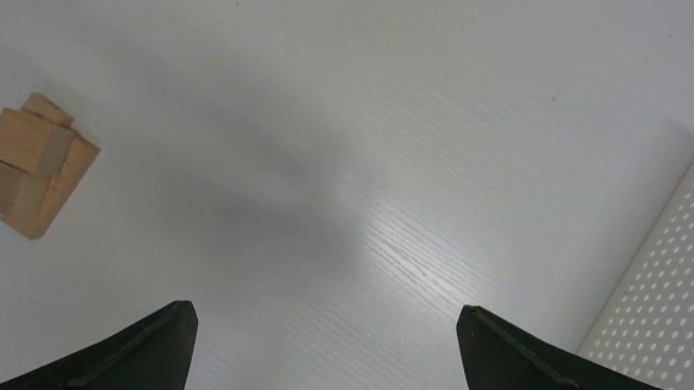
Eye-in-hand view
Suppose the lens faces south horizontally: is the white perforated tray @ (653, 331) more to the west or east of the image centre?

west

Suppose you stand behind the camera facing the same way. Which shoulder, right or left, is the white perforated tray @ (653, 331) closer to?

right

